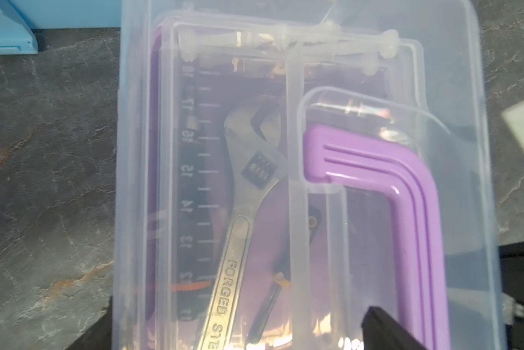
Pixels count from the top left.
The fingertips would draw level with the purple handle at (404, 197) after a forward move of 0.4 in.
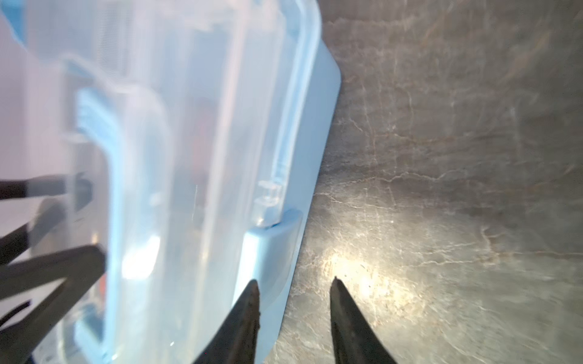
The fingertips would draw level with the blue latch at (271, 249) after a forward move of 0.5 in.
